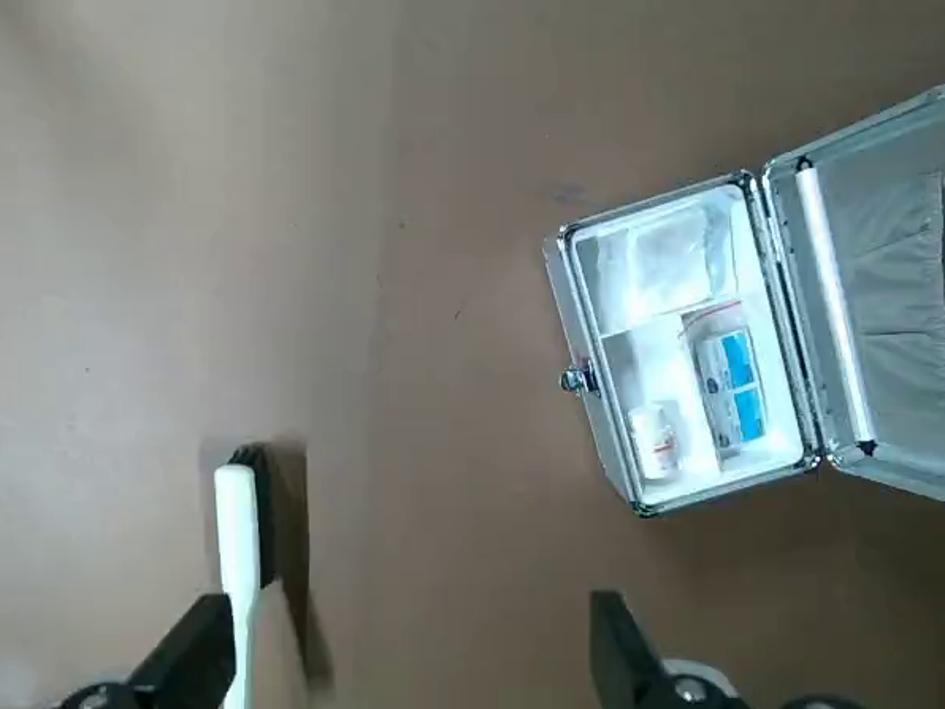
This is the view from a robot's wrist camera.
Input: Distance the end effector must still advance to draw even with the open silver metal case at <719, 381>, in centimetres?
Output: About 36.1 cm along the axis.
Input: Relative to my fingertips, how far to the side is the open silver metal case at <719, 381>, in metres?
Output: Just about 0.231 m right.
